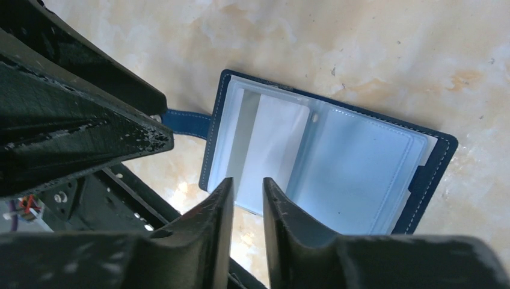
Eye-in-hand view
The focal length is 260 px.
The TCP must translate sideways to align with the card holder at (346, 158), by 6.4 cm right.
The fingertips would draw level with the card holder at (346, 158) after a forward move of 2.3 cm.
